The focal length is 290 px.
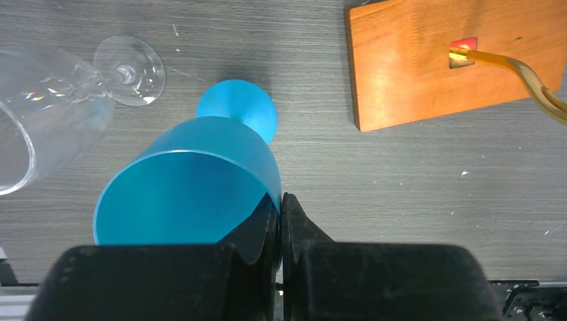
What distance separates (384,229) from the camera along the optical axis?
39.3cm

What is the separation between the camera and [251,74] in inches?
11.49

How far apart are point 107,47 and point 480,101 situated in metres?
0.38

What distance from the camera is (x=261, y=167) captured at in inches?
4.81

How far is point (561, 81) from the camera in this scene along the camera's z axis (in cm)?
29.4

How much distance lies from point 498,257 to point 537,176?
13.8cm

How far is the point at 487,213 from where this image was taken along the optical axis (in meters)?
0.39

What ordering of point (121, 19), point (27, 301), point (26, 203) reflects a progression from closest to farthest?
point (121, 19) < point (26, 203) < point (27, 301)

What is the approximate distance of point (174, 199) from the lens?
0.530 feet

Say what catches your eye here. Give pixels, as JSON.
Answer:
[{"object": "blue wine glass", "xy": [187, 194]}, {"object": "clear glass", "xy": [40, 127]}]

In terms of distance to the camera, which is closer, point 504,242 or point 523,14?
point 523,14

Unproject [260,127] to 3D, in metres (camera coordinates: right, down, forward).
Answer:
(-0.021, -0.030, 0.258)

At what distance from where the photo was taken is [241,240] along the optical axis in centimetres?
8.4

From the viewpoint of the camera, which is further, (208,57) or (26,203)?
(26,203)

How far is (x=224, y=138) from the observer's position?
0.13m

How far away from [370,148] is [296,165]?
0.290ft

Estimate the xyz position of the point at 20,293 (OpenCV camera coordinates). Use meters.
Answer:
(-0.371, 0.187, 0.404)

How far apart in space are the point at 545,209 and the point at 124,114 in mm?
551
